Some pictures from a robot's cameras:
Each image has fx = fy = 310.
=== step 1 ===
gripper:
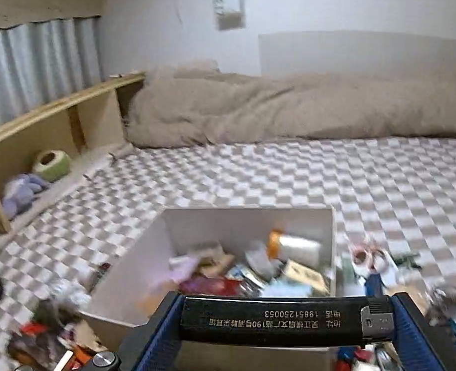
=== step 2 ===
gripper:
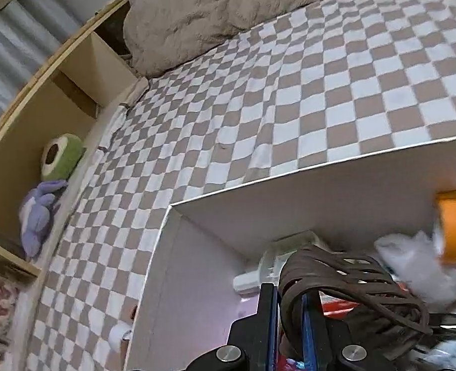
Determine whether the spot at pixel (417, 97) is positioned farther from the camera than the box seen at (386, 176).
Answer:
yes
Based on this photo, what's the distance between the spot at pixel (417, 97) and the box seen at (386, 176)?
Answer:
20.7 centimeters
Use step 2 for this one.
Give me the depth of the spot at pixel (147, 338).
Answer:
20.9 centimeters
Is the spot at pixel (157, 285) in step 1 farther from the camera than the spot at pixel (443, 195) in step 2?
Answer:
yes
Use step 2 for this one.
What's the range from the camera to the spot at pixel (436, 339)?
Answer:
13.9 centimeters
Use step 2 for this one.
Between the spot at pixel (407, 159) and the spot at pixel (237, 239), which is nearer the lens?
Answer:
the spot at pixel (407, 159)
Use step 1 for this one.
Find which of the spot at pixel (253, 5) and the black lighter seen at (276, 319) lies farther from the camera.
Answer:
the spot at pixel (253, 5)
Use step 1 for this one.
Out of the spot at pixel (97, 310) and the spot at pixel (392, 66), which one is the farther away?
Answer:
the spot at pixel (392, 66)
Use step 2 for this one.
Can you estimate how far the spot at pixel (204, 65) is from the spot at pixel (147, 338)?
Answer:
70.1 centimeters
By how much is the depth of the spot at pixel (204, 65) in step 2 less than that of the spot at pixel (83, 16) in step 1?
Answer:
53.0 centimeters
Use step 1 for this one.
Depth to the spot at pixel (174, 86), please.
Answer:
123.3 centimeters
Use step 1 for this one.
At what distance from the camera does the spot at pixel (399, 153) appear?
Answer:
86.0 centimeters
